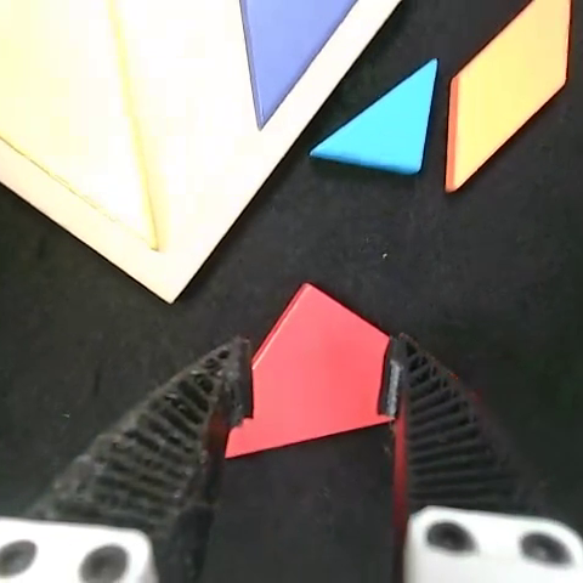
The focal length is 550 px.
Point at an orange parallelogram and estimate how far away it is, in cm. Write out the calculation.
Pixel: (509, 91)
Edge pixels: (472, 59), (530, 118)
Span in the image = √((530 − 472)² + (118 − 59)²) = 83 px
Actual span ≈ 2.6 cm
Depth = focal length × actual span ÷ span in the image = 550 × 2.6 ÷ 83 = 17.2 cm
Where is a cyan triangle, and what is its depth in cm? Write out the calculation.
Pixel: (388, 122)
Edge pixels: (371, 105), (420, 169)
Span in the image = √((420 − 371)² + (169 − 105)²) = 81 px
Actual span ≈ 2.5 cm
Depth = focal length × actual span ÷ span in the image = 550 × 2.5 ÷ 81 = 17.0 cm
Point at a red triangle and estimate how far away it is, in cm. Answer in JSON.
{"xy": [321, 389], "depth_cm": 17.6}
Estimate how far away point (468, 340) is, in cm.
18.6
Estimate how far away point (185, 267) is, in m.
0.172
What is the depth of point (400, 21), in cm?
17.3
